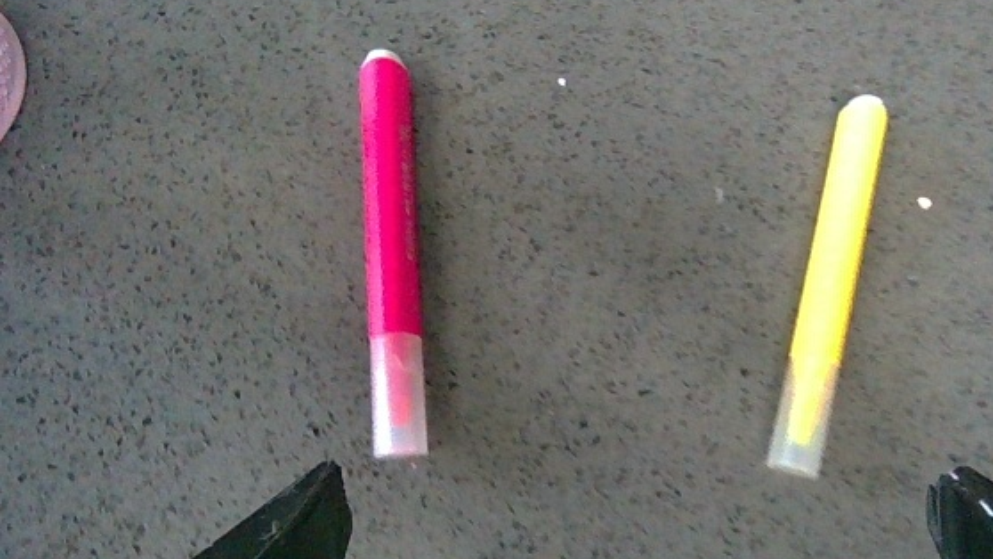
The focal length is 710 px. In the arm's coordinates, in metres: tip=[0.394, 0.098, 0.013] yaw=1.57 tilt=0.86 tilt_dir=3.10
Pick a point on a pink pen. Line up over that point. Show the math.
Pink pen: at (385, 79)
Where the gripper would land: (573, 531)
Error right in the picture ≈ -0.064 m
Error up in the picture ≈ 0.135 m
Picture right, in the arm's axes = (cos(yaw), sin(yaw)) = (cos(1.57), sin(1.57)) = (0.001, 1.000)
Picture up, in the arm's axes = (-sin(yaw), cos(yaw)) = (-1.000, 0.001)
Move = error right × picture right + error up × picture up = -0.064 × (0.001, 1.000) + 0.135 × (-1.000, 0.001) = (-0.135, -0.064) m
New position = tip + move = (0.394, 0.098) + (-0.135, -0.064) = (0.259, 0.034) m
Distance to move = √((-0.135)² + (-0.064)²) = 0.149 m
Lined up to begin with (within 0.02 m)? 0.149 ≥ 0.02, so no
